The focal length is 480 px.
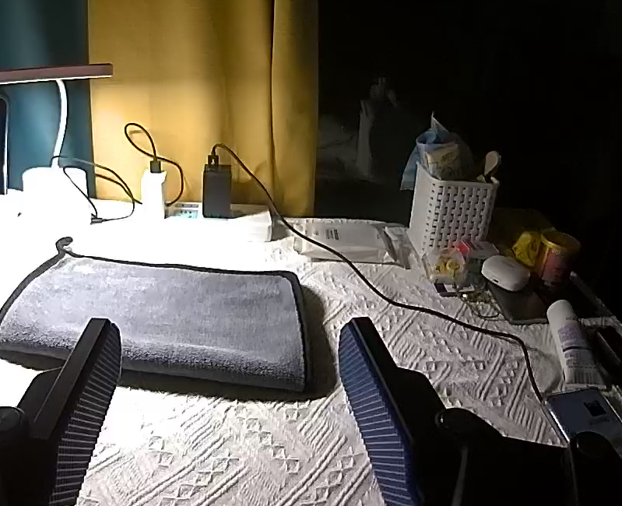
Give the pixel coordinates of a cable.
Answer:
[477,328]

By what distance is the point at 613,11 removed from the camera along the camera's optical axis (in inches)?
26.01

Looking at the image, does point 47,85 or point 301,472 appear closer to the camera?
point 301,472

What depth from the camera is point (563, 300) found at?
20.14 inches

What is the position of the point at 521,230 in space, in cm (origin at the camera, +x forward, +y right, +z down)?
(69.0, 32.5, -2.8)

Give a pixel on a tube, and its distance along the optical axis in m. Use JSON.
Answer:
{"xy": [571, 341], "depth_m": 0.458}

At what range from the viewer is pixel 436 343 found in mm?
490

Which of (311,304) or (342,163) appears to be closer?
(311,304)

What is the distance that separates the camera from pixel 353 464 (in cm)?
34.4

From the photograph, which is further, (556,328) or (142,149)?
(142,149)

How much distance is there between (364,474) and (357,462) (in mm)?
13

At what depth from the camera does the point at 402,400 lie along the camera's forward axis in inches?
3.60

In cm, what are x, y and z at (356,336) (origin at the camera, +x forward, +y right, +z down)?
(11.3, 1.1, 2.0)

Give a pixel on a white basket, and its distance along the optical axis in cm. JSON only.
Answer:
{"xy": [455, 212], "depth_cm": 62.8}

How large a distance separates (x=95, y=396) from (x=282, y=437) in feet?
0.96

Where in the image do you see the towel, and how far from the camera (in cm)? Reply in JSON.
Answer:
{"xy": [159, 314], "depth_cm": 46.4}

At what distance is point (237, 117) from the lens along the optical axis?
64.2 cm

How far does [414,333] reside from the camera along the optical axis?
505 mm

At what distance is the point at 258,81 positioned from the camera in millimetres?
610

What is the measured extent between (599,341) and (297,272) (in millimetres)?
380

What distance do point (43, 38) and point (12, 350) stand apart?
0.44 metres
